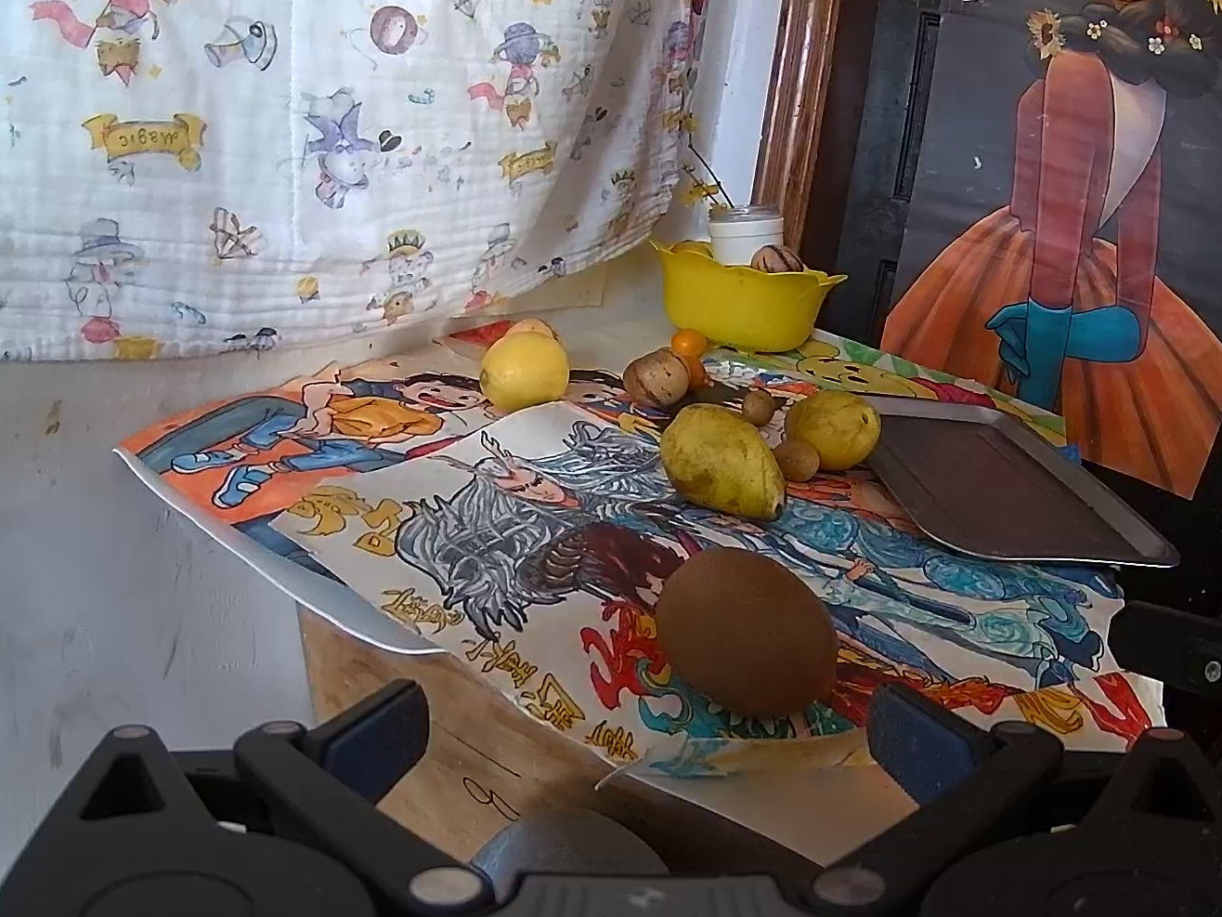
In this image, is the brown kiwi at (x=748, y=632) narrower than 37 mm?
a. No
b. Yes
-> a.
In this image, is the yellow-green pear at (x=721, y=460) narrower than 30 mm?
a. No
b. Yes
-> a.
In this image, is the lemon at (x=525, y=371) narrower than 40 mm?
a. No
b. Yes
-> a.
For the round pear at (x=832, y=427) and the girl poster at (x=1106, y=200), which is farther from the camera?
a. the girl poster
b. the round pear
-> a.
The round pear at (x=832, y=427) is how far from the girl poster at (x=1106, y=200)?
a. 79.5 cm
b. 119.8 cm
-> a.
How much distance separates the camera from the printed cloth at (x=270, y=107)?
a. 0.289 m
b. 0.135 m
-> a.
